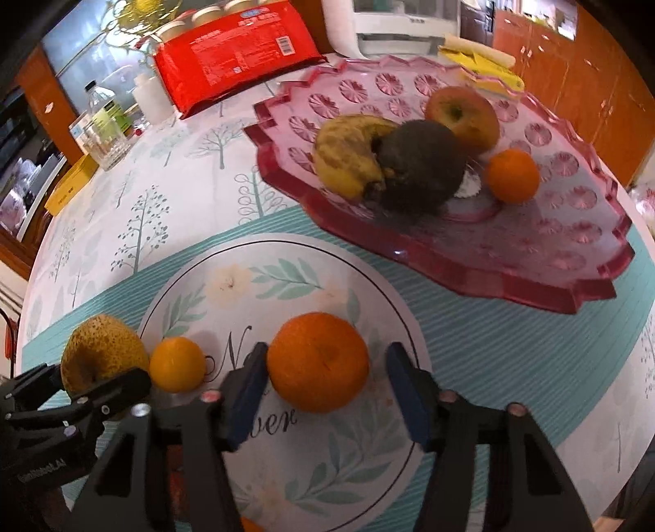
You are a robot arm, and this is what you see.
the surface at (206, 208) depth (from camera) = 19 cm.
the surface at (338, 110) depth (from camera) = 18 cm.
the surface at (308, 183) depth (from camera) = 9 cm.
